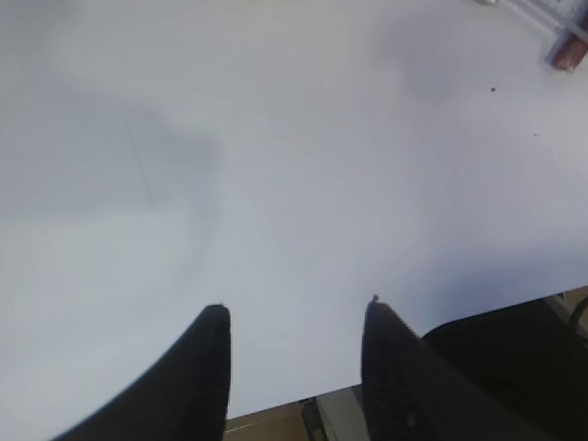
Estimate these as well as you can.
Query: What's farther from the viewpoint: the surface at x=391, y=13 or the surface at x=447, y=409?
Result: The surface at x=391, y=13.
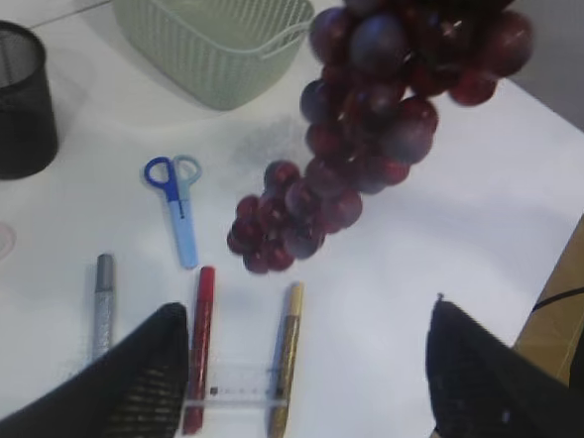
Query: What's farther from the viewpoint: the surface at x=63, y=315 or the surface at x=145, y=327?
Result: The surface at x=63, y=315.
